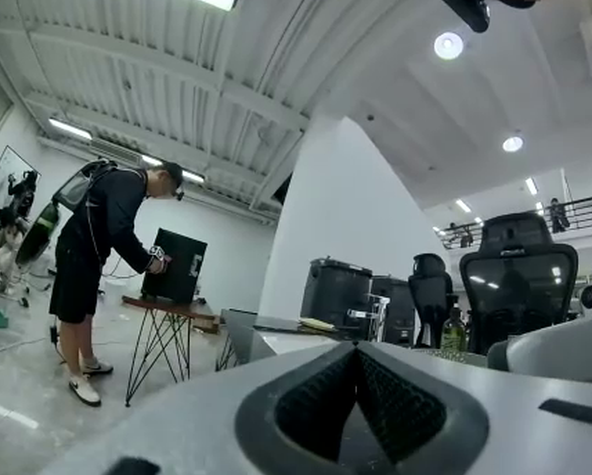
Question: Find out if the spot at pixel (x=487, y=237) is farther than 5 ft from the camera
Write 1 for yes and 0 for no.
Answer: 0

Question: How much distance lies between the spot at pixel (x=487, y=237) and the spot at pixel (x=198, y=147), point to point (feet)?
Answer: Around 13.2 ft.

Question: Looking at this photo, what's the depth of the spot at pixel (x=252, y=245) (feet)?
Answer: Around 14.9 ft.

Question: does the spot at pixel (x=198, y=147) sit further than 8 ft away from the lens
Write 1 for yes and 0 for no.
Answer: 1

